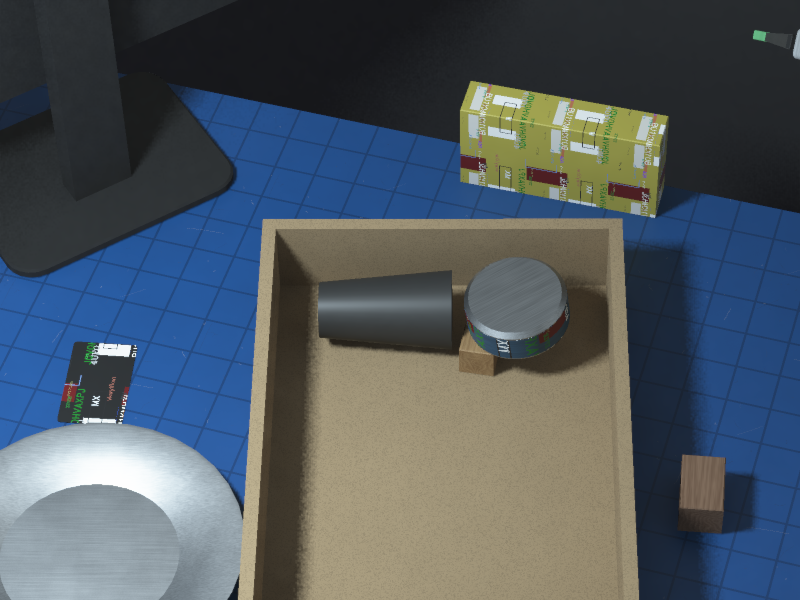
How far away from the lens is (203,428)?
7.718 feet

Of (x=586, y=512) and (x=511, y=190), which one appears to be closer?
(x=586, y=512)

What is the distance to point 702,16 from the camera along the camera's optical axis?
2835mm

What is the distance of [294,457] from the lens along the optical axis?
91.63 inches

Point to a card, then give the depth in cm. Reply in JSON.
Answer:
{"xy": [97, 383], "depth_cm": 238.4}

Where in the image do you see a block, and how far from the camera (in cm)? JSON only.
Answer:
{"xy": [701, 494], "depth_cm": 225.9}

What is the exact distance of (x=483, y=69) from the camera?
2983 mm

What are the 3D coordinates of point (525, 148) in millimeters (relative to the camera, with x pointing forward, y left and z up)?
(2470, -108, 130)

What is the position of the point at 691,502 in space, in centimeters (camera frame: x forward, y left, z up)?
(225.5, -22.9, -15.9)

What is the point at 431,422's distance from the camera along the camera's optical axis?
2.35 meters

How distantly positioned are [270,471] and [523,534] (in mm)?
213

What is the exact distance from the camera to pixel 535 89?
9.784 feet

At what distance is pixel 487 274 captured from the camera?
236.2cm

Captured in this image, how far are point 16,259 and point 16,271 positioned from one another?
1.1 centimetres

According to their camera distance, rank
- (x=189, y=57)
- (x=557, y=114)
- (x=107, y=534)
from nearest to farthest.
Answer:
(x=107, y=534) → (x=557, y=114) → (x=189, y=57)

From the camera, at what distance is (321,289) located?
2.37 m

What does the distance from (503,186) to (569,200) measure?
59 mm

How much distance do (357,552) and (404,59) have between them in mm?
869

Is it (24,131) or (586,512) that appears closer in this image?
(586,512)
